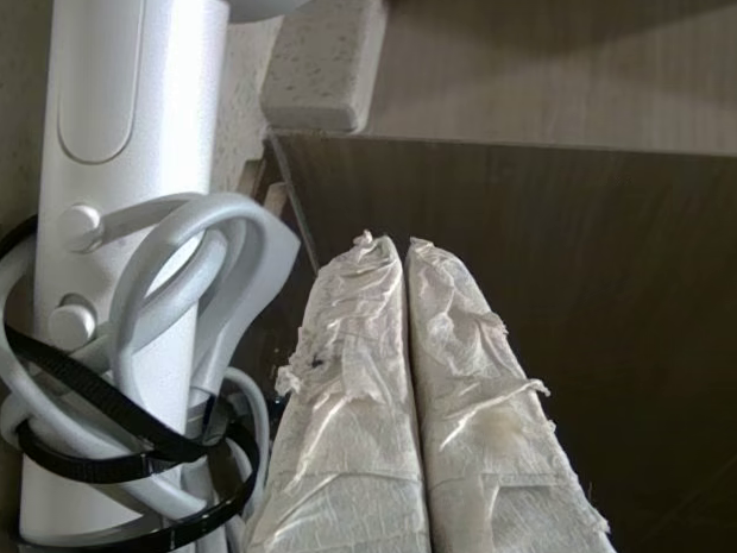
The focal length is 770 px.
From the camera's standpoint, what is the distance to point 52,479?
0.161 metres

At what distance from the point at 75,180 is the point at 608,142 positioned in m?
0.230

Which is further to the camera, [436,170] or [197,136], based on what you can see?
[436,170]

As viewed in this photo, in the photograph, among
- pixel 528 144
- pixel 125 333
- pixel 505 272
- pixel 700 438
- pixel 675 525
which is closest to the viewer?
pixel 125 333

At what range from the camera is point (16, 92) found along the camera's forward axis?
173mm

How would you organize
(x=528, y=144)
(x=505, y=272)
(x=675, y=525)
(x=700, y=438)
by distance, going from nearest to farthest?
1. (x=528, y=144)
2. (x=505, y=272)
3. (x=700, y=438)
4. (x=675, y=525)

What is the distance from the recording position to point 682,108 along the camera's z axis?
321 millimetres

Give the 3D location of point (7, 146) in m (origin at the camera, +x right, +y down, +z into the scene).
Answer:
(-0.082, -0.029, 0.171)

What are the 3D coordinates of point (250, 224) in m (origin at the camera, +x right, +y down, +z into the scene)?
(-0.025, -0.011, 0.163)

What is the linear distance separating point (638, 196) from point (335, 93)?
13.8 cm

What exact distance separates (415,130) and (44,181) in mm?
198

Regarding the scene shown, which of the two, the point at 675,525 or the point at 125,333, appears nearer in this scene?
the point at 125,333

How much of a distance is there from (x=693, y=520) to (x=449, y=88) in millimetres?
590

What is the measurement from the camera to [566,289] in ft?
1.375

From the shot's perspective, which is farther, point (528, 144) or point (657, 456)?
point (657, 456)

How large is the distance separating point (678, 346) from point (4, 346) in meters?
0.396

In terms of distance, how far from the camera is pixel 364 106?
1.090ft

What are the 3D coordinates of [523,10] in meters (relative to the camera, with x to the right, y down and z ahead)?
(0.068, -0.117, 0.349)

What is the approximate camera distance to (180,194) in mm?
155

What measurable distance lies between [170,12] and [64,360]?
7.1 cm

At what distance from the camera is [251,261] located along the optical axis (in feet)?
0.571

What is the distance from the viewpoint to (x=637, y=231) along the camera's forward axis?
36.4 cm

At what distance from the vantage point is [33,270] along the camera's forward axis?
16.8 centimetres
